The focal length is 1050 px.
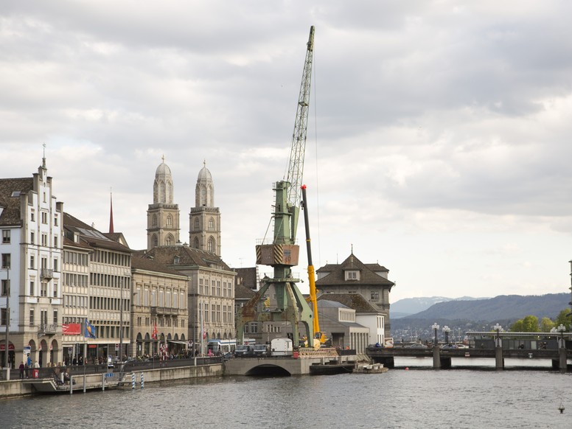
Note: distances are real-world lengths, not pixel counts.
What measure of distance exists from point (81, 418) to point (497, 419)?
91.2ft

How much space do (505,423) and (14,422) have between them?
3100 cm

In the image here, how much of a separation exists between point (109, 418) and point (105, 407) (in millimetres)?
8031

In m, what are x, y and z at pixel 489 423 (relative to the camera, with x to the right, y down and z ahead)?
(13.14, 13.52, 67.68)

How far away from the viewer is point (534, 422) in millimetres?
66842

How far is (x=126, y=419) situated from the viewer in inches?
2741

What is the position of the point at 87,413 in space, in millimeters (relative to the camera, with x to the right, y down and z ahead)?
(-13771, 13771, 72832)

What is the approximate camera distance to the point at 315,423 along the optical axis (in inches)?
2748

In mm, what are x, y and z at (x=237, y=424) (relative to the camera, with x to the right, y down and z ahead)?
(-3142, 13698, 68286)

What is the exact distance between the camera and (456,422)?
6876 cm

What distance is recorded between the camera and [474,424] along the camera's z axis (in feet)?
220

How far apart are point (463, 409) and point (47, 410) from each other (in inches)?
1198

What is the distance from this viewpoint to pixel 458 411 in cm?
7688

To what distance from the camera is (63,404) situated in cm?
7899

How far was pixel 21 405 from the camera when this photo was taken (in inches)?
2993

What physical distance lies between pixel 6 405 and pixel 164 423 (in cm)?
1490

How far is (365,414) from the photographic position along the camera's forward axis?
7570cm
